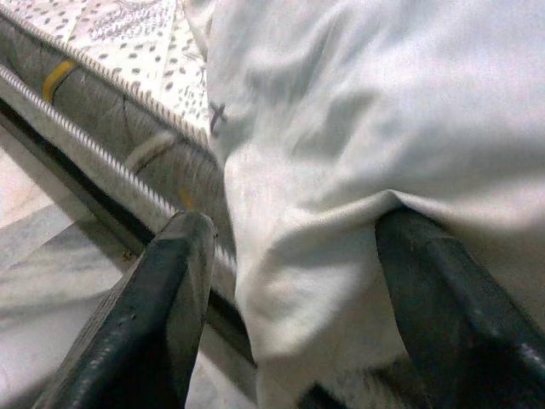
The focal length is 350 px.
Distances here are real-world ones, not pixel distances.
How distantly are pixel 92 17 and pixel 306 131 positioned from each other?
34.5 centimetres

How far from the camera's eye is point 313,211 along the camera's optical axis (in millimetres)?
103

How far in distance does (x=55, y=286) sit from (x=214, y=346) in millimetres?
335

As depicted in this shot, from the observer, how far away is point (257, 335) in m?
0.118

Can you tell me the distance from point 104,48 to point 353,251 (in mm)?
320

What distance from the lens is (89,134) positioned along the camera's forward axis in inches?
13.02

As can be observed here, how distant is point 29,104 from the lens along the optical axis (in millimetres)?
432

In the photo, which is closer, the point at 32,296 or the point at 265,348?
the point at 265,348

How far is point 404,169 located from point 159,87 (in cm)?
24.6

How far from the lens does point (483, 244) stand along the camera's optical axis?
74 millimetres

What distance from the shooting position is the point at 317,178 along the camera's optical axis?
11.1 cm

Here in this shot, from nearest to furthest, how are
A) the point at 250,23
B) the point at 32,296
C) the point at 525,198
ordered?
the point at 525,198
the point at 250,23
the point at 32,296

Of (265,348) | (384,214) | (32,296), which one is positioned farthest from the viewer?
(32,296)

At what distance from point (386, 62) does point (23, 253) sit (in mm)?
823

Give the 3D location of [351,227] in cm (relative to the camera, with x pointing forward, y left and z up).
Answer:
(9.6, -2.2, -0.7)

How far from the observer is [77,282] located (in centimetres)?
66.2

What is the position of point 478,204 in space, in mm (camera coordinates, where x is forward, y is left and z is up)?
(73, -44, -1)

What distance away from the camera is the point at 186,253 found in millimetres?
73

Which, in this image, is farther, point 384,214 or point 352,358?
point 352,358

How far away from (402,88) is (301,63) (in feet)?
0.189

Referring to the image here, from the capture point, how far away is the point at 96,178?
0.437 meters

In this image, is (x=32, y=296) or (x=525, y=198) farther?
(x=32, y=296)

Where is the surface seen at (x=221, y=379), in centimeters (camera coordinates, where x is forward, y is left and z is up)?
(54.8, 7.8, -28.1)
